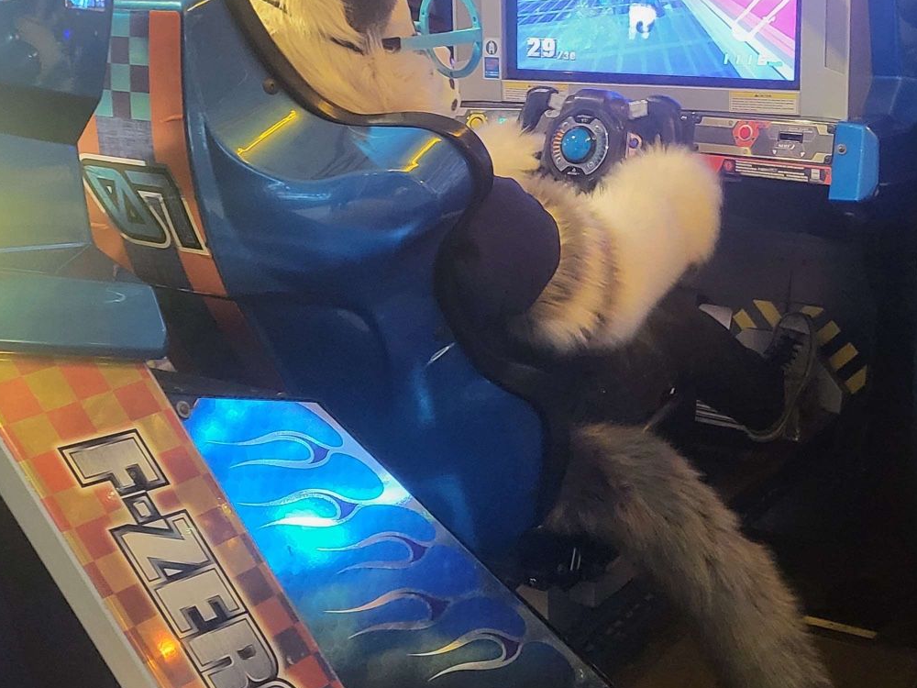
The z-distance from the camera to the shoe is 9.3 feet.
